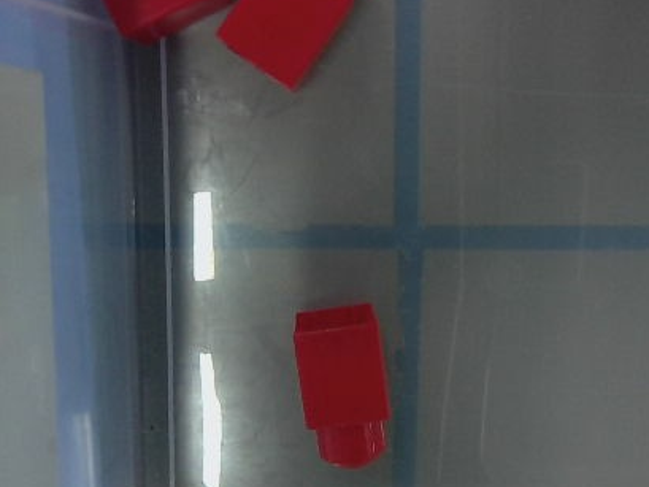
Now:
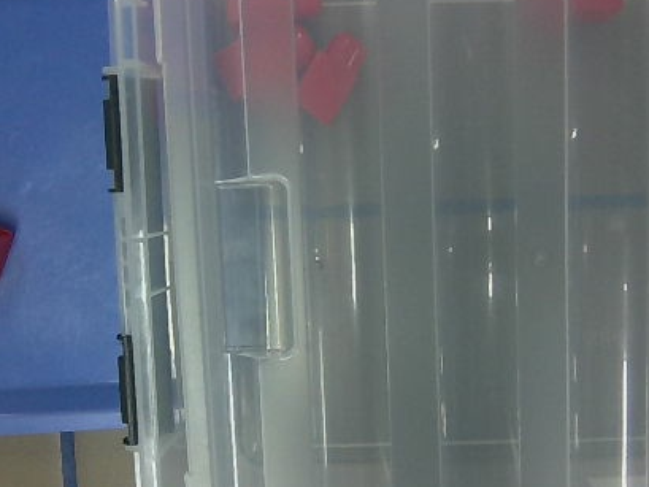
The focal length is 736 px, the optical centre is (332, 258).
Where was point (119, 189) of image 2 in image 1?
out of view
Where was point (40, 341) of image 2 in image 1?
out of view
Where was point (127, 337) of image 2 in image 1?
out of view
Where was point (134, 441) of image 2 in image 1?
out of view
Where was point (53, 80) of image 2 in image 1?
out of view
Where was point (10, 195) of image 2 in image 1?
out of view
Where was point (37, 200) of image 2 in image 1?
out of view
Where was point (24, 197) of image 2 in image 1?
out of view
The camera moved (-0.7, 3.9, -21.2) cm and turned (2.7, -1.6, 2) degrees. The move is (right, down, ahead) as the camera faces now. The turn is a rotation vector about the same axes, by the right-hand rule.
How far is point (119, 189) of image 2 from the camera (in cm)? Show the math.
Same point in image 1: out of view, so can't triangulate
Depth ~ 32.8 cm
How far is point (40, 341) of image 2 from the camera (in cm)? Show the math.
Same point in image 1: out of view, so can't triangulate
Depth ~ 52.4 cm
